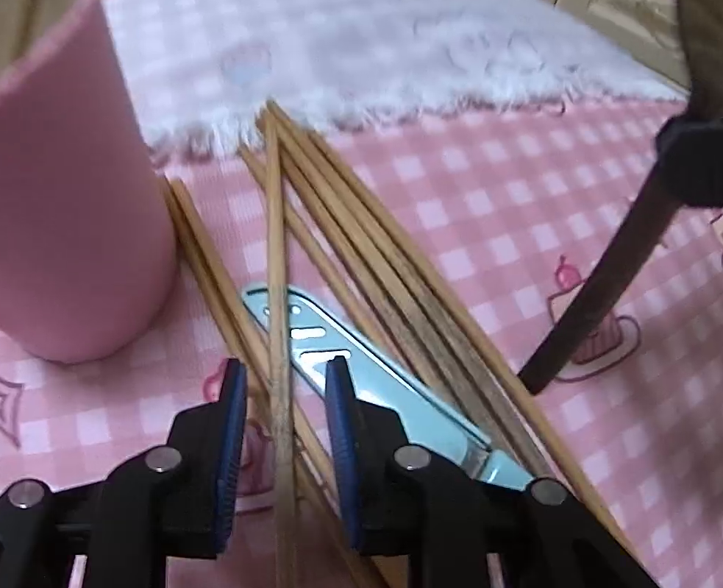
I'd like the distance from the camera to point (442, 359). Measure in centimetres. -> 15.6 cm
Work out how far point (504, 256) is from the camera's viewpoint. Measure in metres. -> 0.183 m
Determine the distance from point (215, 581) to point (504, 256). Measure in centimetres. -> 16.1 cm
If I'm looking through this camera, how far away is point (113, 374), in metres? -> 0.138 m
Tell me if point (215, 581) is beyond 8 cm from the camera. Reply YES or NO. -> YES
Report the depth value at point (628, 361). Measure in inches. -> 6.8 in
